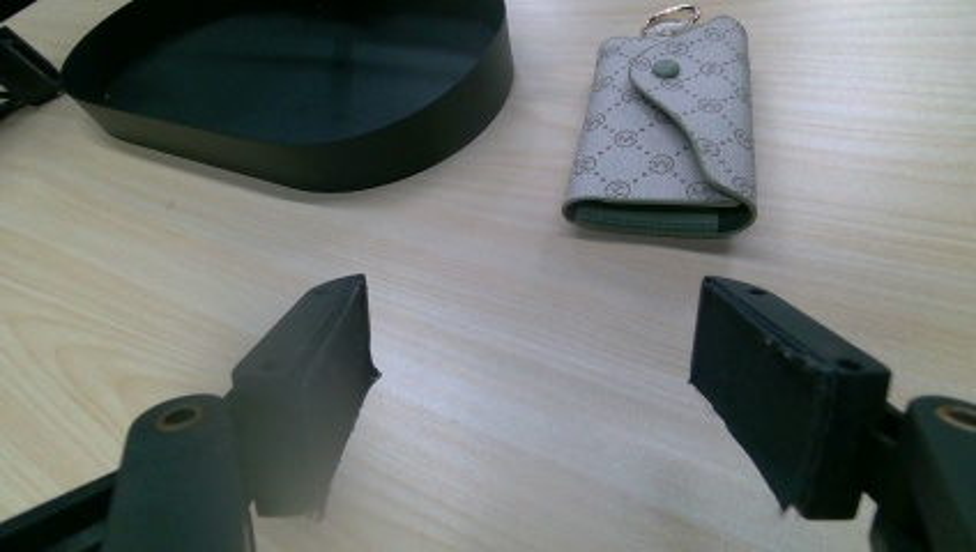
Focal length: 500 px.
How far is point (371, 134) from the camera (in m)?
0.208
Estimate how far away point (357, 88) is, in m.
0.277
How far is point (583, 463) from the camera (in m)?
0.145
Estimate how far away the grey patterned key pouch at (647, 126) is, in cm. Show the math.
Real span ~ 5.9 cm
Opposite edges: (585, 126), (751, 126)
Span in the image = 751 - 585 = 166 px
Distance from the camera = focal length * real span / span in the image = 500 * 5.9 / 166 = 17.8 cm
